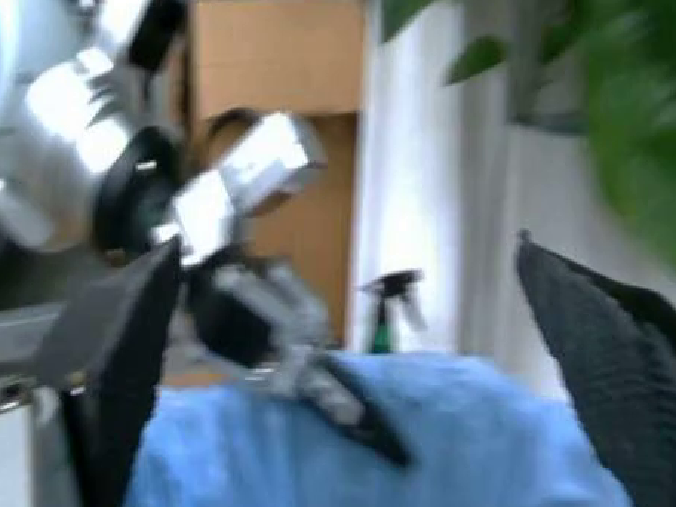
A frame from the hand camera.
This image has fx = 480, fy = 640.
How far is the point at <641, 20> from me, looking through this camera? Answer in a sentence.
=> The distance between the camera and the point at <641, 20> comes out to 34.4 centimeters.
Are the camera and the point at <355, 132> separated by more than 200 centimeters? Answer yes or no.
=> No.
How much farther off is the point at <31, 42> than the point at <512, 420>? Answer in a sentence.
=> The front-to-back separation from the point at <512, 420> back to the point at <31, 42> is 3.9 centimeters.
Say which is nearer to the lens: the point at <461, 205> or the point at <669, 85>. Answer in a sentence.
=> Measured from the camera, the closer of the point at <461, 205> and the point at <669, 85> is the point at <669, 85>.
